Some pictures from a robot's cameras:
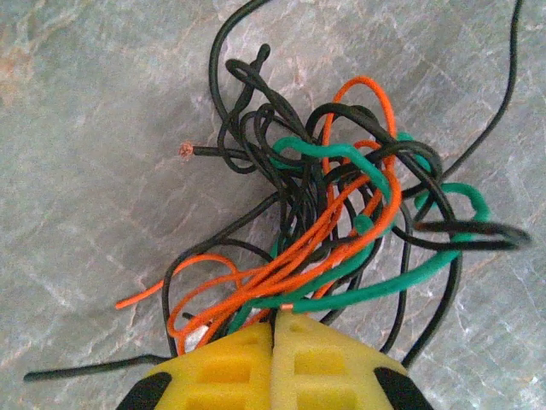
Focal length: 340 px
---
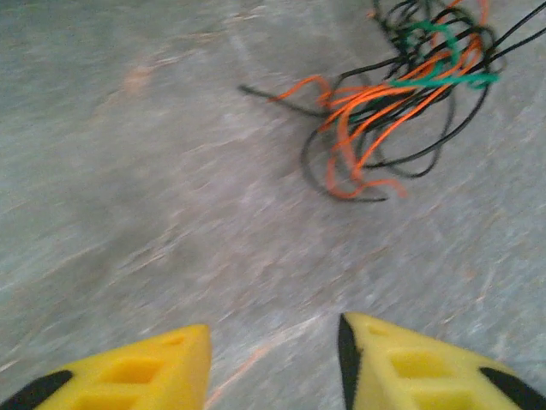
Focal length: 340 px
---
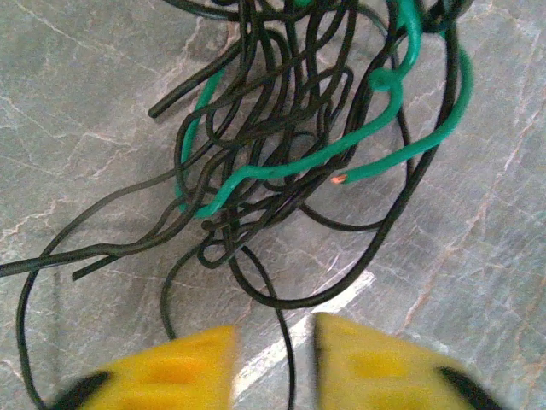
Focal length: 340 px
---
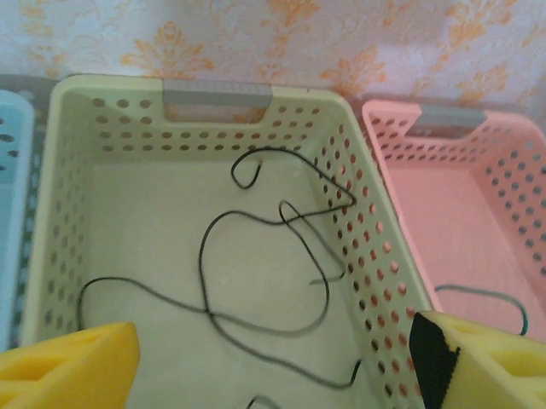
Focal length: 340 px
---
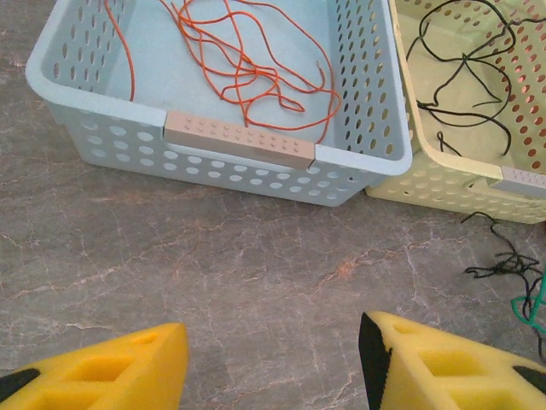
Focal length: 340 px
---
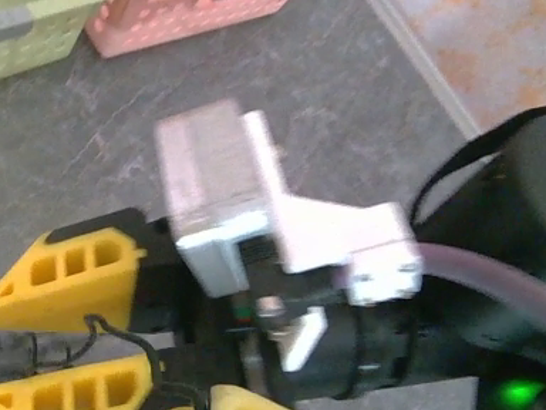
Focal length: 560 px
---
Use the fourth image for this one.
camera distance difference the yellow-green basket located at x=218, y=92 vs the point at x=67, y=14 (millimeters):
59
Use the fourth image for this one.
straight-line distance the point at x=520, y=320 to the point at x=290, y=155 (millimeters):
270
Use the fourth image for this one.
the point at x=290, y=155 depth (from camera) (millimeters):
320
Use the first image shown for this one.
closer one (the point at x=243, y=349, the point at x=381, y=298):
point at x=243, y=349
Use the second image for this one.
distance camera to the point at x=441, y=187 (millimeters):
265
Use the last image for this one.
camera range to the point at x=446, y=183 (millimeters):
547
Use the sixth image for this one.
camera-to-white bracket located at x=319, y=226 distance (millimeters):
136
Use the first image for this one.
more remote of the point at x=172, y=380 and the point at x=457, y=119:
point at x=457, y=119
